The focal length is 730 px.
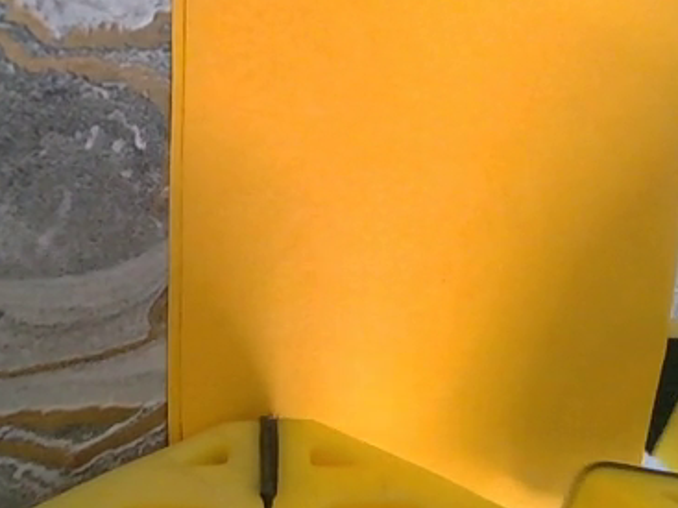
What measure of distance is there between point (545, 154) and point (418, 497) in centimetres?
6.6

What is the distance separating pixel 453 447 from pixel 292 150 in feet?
0.210

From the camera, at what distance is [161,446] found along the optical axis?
0.084 meters

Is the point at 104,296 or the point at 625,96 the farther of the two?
the point at 625,96

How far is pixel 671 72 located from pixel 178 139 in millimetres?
96

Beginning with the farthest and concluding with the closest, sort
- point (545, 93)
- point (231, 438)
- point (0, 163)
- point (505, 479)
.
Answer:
point (505, 479), point (545, 93), point (231, 438), point (0, 163)

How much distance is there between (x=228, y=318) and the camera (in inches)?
3.38

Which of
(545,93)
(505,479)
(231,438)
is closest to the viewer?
(231,438)

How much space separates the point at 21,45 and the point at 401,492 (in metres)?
0.055

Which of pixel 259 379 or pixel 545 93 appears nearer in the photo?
pixel 259 379

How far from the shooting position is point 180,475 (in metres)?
0.075

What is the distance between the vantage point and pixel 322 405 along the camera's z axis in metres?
0.102

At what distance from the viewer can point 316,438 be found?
0.086 meters

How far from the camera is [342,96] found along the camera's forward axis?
0.292 feet

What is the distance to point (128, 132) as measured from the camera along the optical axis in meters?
0.069

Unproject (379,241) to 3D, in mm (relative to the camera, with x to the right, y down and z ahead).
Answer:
(5, -2, 100)

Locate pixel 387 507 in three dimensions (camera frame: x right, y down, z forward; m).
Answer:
(0.004, 0.024, 0.073)

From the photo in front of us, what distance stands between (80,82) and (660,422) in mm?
150

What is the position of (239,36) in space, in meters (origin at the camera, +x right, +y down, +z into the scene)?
(-0.011, -0.024, 0.076)

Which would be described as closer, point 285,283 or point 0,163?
point 0,163

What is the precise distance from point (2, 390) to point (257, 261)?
32 millimetres

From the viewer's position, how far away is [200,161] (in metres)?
0.077

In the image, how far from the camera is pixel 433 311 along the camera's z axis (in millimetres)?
112
